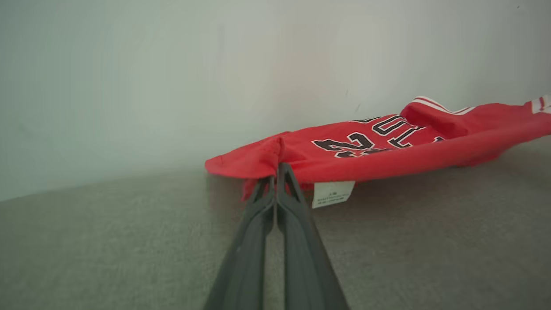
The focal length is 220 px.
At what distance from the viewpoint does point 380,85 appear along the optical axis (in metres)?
0.425

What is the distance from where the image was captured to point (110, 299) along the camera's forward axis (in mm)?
115

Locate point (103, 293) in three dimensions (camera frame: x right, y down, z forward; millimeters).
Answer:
(-104, 84, 117)

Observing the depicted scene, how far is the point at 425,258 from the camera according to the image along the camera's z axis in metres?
0.149

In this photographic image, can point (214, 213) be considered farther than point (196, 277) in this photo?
Yes

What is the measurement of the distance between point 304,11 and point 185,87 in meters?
0.217

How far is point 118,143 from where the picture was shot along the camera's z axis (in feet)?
1.131

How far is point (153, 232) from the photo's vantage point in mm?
161

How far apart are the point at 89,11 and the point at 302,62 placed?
30.3 centimetres

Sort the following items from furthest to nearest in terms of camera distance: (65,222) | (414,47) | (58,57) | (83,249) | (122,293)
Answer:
(414,47), (58,57), (65,222), (83,249), (122,293)

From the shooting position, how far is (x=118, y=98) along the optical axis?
316 millimetres

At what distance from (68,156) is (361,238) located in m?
0.444

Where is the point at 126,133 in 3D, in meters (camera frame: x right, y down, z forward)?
(-0.243, -0.035, 0.341)

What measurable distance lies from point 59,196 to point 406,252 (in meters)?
0.332

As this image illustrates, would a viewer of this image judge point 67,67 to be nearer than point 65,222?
No

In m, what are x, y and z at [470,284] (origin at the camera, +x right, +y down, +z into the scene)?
(0.129, 0.085, 0.131)

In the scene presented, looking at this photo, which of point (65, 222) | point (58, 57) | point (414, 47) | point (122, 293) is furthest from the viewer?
point (414, 47)

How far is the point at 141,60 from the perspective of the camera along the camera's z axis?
0.303 meters

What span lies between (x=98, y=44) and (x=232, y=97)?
194 mm

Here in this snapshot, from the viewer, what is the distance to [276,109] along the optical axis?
1.286 ft

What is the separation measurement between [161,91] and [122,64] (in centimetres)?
5.9

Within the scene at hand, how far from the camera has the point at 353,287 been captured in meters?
0.128

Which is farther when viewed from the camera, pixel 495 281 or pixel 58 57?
pixel 58 57
